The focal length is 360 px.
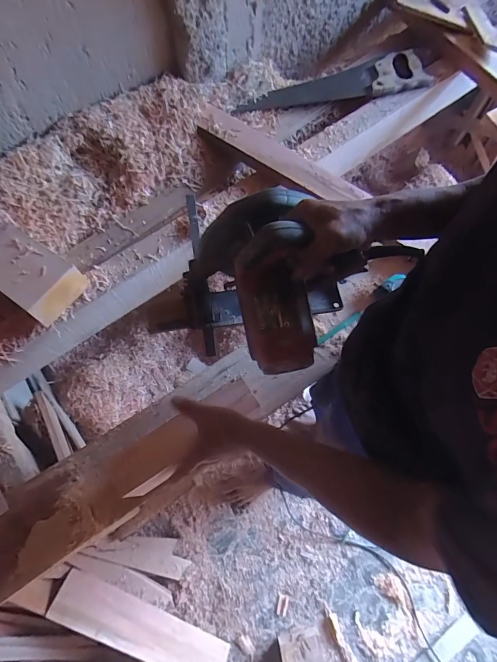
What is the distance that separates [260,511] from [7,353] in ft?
3.05

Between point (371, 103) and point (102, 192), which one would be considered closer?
point (102, 192)

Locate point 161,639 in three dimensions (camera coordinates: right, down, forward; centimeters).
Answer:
(-23.7, 84.5, 98.2)

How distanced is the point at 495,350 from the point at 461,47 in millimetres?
1053

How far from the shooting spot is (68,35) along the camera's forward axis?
64.9cm

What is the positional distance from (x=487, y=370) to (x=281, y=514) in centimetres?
117.0

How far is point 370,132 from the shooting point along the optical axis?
879mm

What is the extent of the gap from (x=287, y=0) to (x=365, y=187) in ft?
2.89

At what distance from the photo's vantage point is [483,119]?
1496mm

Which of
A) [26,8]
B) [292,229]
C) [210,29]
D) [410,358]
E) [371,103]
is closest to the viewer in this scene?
[410,358]

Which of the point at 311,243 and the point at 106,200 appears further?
the point at 106,200

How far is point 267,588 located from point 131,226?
114.7 cm

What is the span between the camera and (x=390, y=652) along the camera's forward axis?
1.09 meters

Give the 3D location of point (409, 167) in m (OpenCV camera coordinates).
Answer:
(0.705, -0.717, 1.569)

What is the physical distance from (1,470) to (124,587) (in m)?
0.56

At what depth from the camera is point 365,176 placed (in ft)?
5.14

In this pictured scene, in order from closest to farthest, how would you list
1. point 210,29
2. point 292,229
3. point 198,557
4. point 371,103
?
point 292,229
point 210,29
point 371,103
point 198,557

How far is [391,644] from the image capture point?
1.10 meters

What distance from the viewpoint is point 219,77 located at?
0.82 meters

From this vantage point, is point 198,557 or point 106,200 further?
point 198,557

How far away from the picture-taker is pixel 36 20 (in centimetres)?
59.5

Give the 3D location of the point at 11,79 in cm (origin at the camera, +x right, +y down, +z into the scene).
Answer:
(-41.5, -44.1, 62.8)

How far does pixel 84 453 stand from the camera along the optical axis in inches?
24.79
